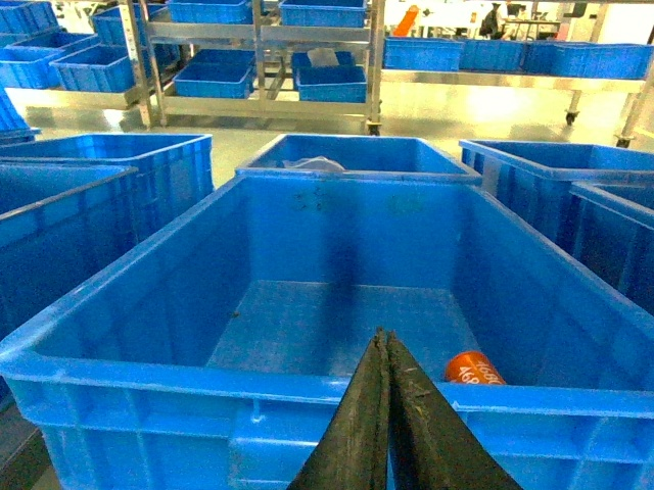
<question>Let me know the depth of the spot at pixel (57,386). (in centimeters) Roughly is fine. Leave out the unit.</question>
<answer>17</answer>
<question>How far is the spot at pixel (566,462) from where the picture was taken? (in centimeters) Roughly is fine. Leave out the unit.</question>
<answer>18</answer>
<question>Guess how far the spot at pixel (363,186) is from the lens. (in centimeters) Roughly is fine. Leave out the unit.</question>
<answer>54</answer>
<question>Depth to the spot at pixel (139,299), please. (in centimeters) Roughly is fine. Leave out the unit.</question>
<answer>28</answer>
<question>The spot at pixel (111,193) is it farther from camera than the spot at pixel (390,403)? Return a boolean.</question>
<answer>True</answer>
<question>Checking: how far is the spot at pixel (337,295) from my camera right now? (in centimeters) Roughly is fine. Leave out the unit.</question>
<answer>56</answer>
